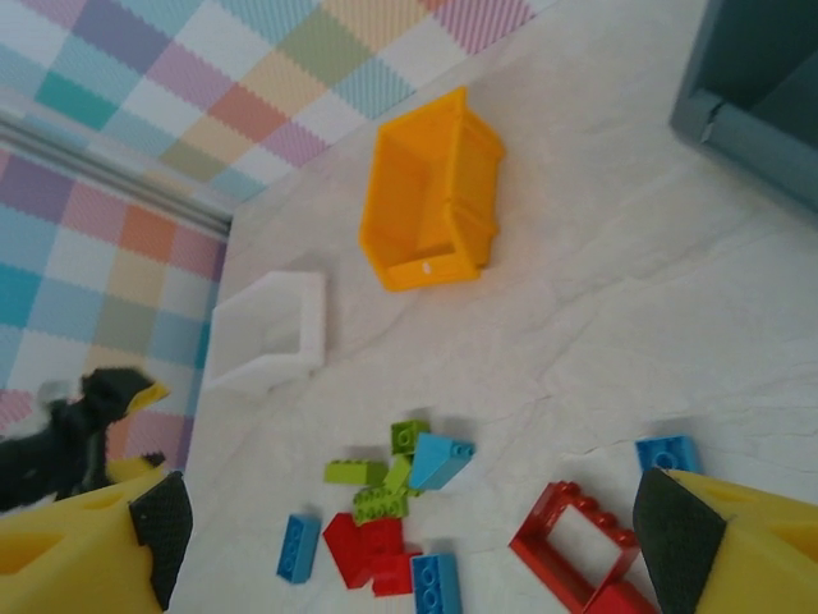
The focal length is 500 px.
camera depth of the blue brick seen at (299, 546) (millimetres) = 525
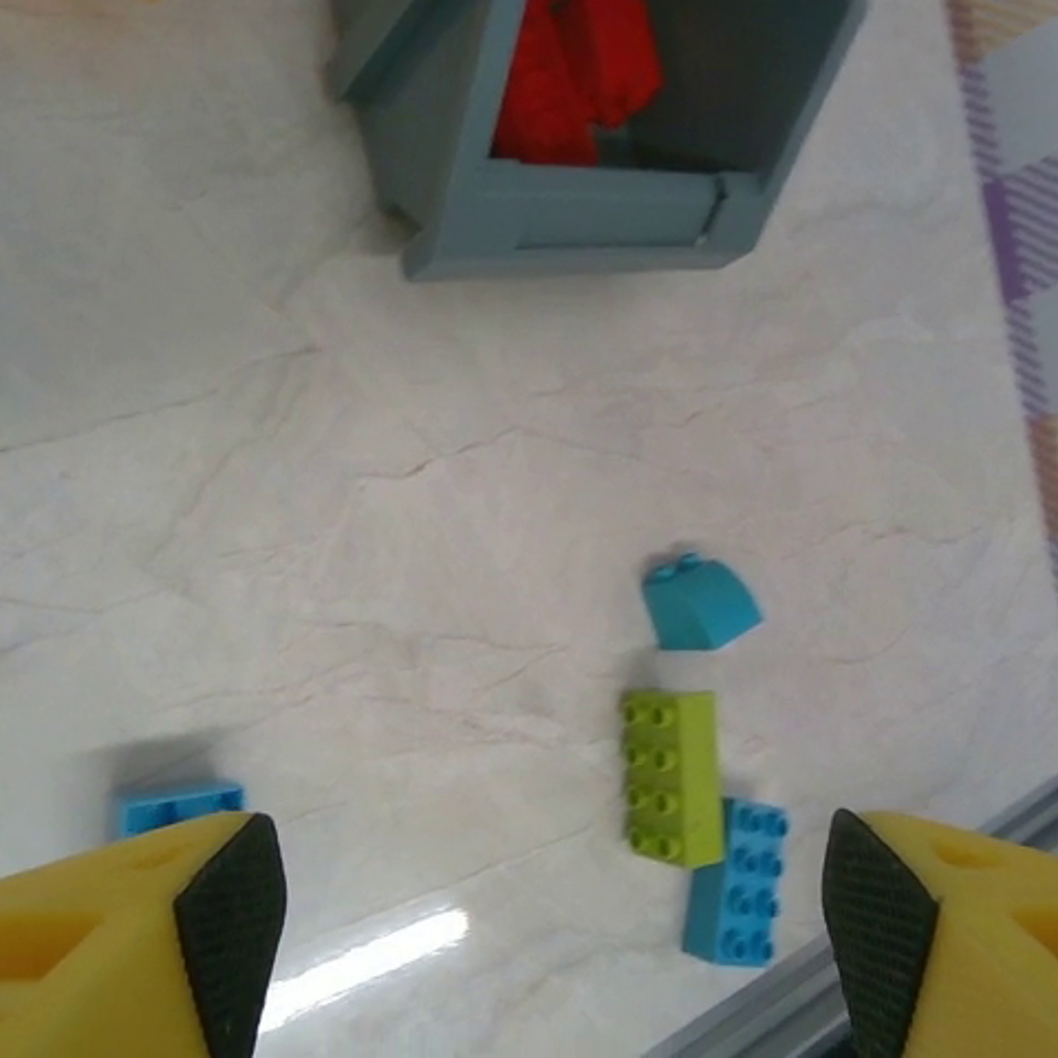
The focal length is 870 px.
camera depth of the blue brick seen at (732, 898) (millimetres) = 340
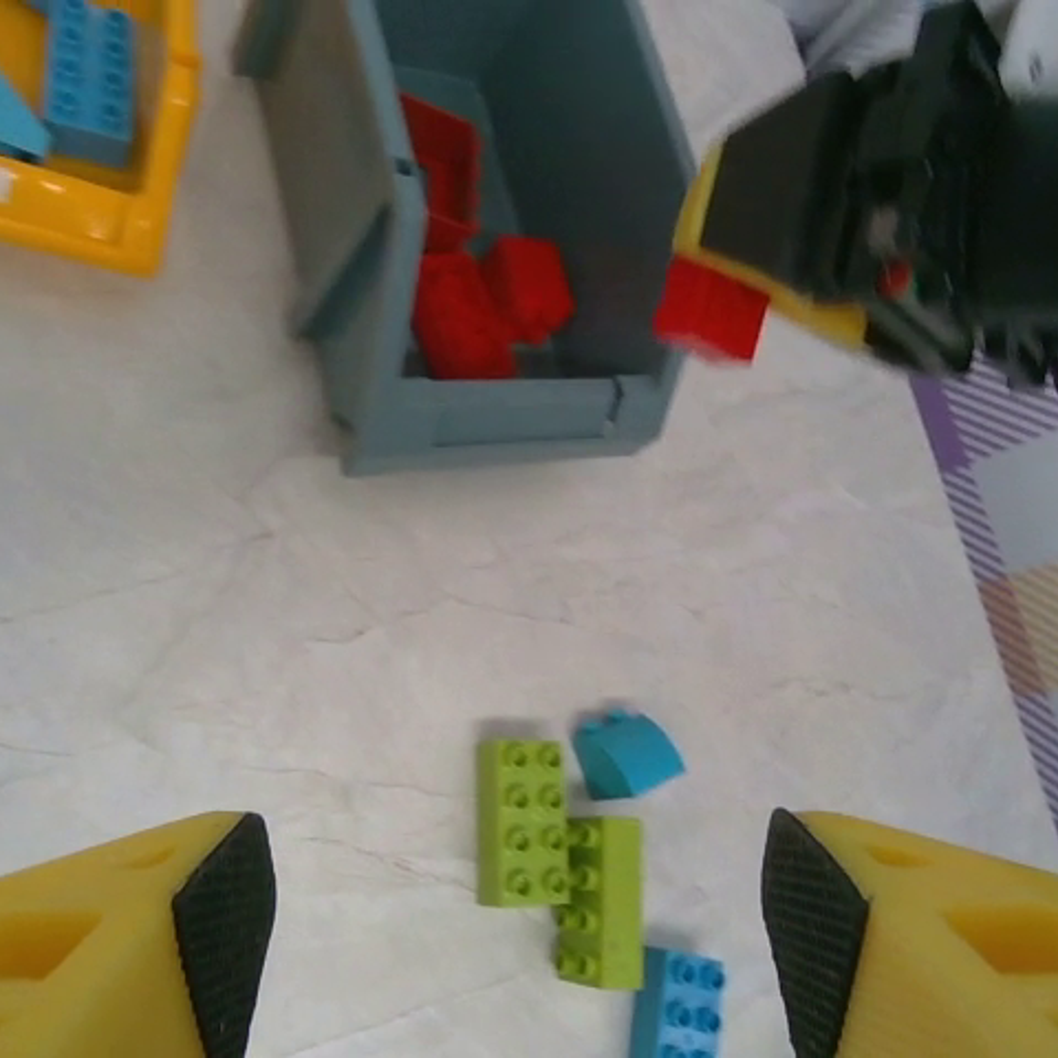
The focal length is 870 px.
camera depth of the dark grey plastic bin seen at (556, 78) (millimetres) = 426
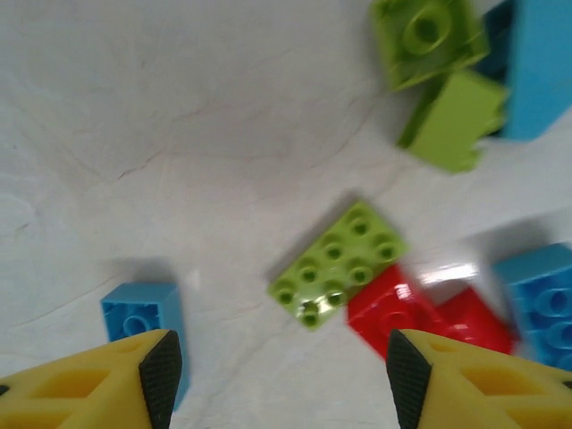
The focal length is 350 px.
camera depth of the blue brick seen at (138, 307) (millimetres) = 171
